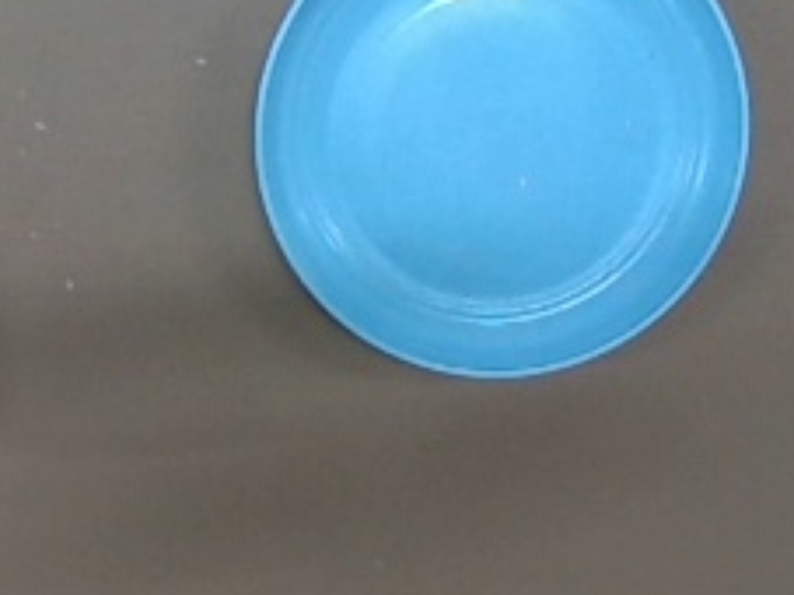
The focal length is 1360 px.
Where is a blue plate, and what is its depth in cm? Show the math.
Position in the image: (501, 106)
Opposite edges: (257, 131), (746, 131)
Size in the image = 746 - 257 = 489 px
Physical size ≈ 19.9 cm
Distance from the camera = focal length * physical size / size in the image = 1360 * 19.9 / 489 = 55.3 cm
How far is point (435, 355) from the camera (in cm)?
57.0
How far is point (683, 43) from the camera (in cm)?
55.1
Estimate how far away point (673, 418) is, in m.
0.594
